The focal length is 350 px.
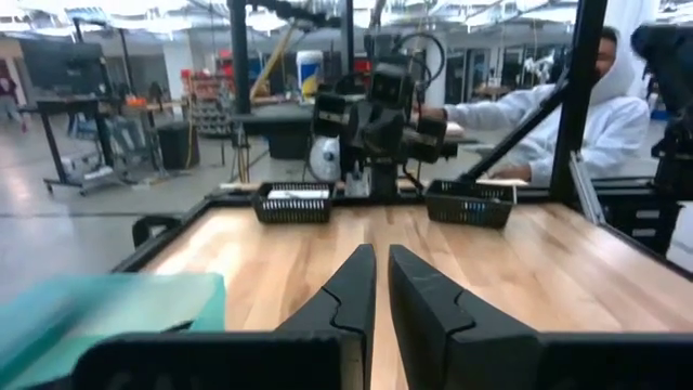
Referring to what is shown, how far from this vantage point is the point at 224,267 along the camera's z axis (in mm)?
491

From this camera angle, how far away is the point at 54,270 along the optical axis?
6.968 feet

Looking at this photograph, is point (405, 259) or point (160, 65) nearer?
point (405, 259)

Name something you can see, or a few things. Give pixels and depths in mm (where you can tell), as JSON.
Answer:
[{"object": "person", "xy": [590, 114]}, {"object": "bin", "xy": [119, 303], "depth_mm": 356}]

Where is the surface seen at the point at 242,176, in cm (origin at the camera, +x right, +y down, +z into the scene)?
(-38.4, -8.0, 125.3)

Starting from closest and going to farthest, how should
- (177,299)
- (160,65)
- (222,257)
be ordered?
(177,299) → (222,257) → (160,65)

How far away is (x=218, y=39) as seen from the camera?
4418 millimetres

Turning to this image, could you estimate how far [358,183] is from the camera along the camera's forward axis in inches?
30.67

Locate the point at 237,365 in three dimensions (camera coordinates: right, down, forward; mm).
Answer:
(-11, 17, 35)

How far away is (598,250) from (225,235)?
581 millimetres

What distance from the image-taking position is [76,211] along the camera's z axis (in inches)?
118.70

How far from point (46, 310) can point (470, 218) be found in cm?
57.0

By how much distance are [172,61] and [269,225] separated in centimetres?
463.1

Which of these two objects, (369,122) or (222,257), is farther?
(222,257)

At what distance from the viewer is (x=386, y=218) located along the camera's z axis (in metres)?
0.651

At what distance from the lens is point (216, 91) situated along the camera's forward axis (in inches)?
180.40

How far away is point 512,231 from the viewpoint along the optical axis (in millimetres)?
583

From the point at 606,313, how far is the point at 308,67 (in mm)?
1286
